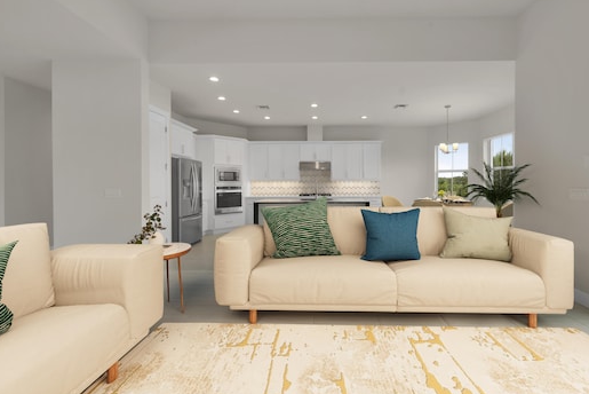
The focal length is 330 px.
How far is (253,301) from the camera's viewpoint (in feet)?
7.89

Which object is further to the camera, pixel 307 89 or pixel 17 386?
pixel 307 89

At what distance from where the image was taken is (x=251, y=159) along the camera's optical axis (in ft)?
26.4

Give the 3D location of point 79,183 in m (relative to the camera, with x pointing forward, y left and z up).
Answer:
(3.81, 2.38, 0.15)

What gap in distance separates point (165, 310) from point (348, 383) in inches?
67.2

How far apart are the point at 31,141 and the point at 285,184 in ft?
16.1

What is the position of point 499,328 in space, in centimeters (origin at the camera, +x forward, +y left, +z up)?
(224, -144, -92)

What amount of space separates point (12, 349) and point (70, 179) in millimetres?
3009

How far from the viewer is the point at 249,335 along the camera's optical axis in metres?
2.26

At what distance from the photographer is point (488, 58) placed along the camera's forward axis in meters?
3.57

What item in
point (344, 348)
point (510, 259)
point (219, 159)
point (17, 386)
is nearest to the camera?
point (17, 386)

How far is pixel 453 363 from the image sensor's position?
5.96ft

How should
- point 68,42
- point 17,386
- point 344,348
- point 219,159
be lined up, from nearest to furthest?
point 17,386 < point 344,348 < point 68,42 < point 219,159

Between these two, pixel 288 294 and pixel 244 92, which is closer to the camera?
pixel 288 294

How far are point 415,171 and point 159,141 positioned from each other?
616 centimetres

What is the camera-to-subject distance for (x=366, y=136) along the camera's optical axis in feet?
27.0

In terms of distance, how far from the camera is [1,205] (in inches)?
191

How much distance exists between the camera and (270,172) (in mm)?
8038

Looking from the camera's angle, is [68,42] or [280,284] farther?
[68,42]

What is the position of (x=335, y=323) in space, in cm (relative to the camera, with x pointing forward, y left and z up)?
(239, -31, -91)

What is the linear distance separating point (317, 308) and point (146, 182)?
2.56m

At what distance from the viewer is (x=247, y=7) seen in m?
3.47

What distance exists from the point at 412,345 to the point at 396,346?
10cm
